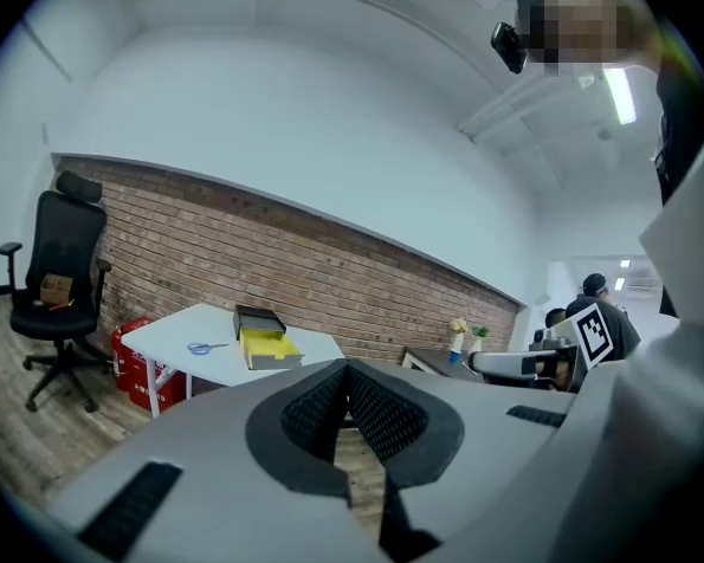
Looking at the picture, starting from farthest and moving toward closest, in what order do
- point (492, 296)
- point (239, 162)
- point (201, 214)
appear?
1. point (492, 296)
2. point (201, 214)
3. point (239, 162)

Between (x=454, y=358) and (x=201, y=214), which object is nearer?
(x=201, y=214)

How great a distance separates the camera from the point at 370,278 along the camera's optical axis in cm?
117.2

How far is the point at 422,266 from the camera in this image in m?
1.31

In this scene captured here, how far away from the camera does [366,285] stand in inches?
45.85

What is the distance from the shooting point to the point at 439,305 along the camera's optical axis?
4.583 feet

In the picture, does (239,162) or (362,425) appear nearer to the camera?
(362,425)

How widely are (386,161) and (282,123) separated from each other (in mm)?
678

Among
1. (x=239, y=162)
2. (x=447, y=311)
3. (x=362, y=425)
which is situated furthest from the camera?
(x=447, y=311)

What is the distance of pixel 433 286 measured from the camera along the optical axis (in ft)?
4.47

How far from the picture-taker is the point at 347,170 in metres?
0.93

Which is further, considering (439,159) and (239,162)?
(439,159)

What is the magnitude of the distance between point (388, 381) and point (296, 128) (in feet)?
4.02

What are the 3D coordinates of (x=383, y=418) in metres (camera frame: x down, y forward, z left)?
(0.062, 0.070, -0.015)

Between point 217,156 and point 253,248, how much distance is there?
55.9 cm

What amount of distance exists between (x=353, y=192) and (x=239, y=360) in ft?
3.17

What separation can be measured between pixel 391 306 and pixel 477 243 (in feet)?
3.08

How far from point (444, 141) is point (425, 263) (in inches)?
41.38

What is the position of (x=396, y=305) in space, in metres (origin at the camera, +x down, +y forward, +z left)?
(0.174, 1.254, -0.320)

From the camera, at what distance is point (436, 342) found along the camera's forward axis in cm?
141.5

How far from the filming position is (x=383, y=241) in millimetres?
1187

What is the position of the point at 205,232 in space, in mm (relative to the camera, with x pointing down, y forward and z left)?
(-274, 817, 834)

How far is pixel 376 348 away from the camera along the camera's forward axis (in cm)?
122.2
